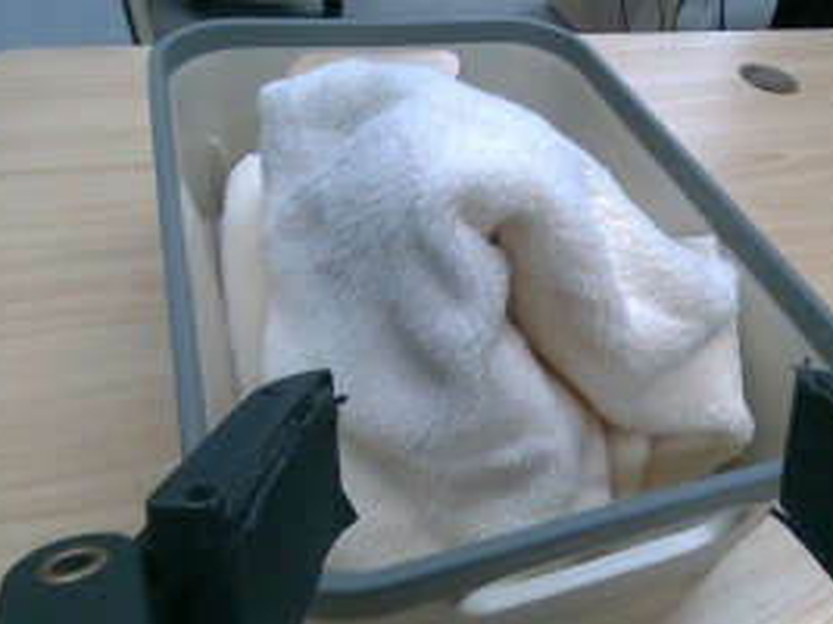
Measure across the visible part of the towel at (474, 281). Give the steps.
True size ≈ 12.3 cm
Opposite edges: (267, 342), (660, 227)
Size in the image = sqrt((660 - 267)^2 + (342 - 227)^2) = 409 px
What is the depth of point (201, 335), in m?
0.19
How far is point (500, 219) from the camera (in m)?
0.16
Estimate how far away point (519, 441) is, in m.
0.18
